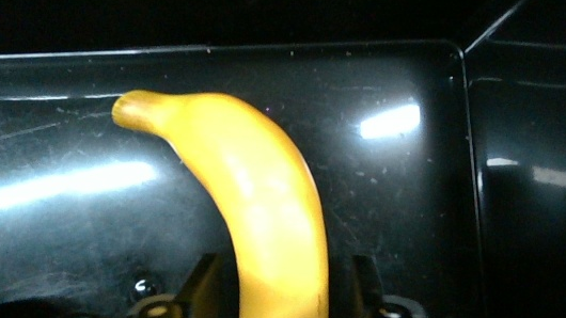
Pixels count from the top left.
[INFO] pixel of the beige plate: not in frame
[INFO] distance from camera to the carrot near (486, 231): not in the image
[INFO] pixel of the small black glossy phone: not in the image
